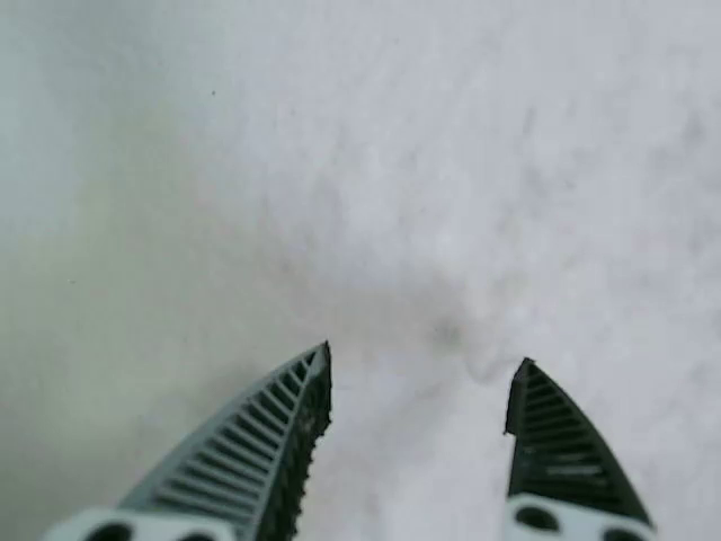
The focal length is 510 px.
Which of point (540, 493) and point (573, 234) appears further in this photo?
point (573, 234)

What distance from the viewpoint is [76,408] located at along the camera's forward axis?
0.506 ft

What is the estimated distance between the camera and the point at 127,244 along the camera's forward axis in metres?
0.15

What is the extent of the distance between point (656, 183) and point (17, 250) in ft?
0.59

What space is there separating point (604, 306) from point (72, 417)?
0.511 feet

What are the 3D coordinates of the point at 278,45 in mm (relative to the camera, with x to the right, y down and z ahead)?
(-20, -62, 145)

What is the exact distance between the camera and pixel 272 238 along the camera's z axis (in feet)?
0.48

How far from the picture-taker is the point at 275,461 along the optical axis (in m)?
0.09

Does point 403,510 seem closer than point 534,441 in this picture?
No

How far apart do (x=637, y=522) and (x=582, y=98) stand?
4.07 inches

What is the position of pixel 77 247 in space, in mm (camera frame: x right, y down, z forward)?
(-80, -5, 153)

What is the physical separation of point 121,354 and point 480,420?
0.10 metres

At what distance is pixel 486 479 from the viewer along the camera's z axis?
0.14 meters

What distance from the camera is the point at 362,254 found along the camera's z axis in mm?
144

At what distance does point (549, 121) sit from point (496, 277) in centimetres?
4.4

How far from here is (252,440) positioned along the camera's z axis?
0.09 meters

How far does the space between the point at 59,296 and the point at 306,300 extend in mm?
75

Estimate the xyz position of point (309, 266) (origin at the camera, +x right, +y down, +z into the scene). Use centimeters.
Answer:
(-1.1, 0.1, 14.6)

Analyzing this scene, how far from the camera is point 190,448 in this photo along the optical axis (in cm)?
9.2

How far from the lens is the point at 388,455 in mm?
144
